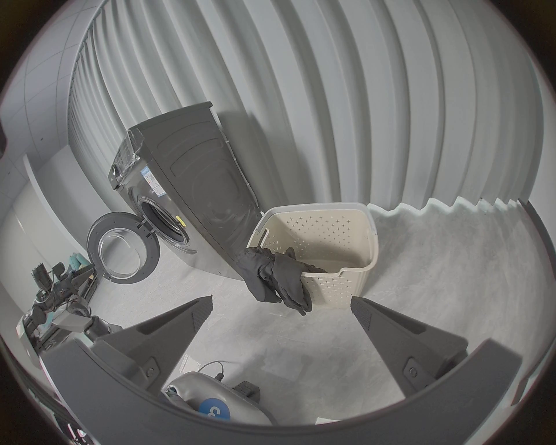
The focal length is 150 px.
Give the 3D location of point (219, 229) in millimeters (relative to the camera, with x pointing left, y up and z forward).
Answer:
(252, -34, 622)

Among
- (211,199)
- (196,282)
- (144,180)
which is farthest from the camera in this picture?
(196,282)

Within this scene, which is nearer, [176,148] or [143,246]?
[176,148]

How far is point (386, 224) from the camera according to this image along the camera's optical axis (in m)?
0.777

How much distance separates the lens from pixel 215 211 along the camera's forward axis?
603 mm

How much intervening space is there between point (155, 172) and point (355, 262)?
85.9cm

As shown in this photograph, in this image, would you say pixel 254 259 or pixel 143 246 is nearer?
pixel 254 259

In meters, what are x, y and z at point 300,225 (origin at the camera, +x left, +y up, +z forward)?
(-0.091, -0.016, 0.623)

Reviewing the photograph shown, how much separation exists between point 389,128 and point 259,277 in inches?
32.56

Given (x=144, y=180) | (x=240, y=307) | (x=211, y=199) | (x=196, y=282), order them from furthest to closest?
(x=196, y=282) → (x=240, y=307) → (x=211, y=199) → (x=144, y=180)

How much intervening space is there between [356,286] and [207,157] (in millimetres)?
704

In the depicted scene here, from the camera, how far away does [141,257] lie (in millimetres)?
708

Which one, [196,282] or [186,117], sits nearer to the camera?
[186,117]

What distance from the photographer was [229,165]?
684mm

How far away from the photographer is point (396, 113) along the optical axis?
468mm

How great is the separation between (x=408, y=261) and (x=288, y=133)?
0.895 meters

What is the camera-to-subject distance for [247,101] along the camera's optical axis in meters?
0.651

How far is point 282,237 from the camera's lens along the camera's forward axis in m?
0.663

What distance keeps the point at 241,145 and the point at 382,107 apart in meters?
0.751

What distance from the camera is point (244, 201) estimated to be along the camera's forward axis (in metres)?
0.788

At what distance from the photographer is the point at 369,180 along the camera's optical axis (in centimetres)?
76.3

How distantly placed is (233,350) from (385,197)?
1130 mm

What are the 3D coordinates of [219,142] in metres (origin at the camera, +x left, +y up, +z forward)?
(0.270, 0.363, 0.620)
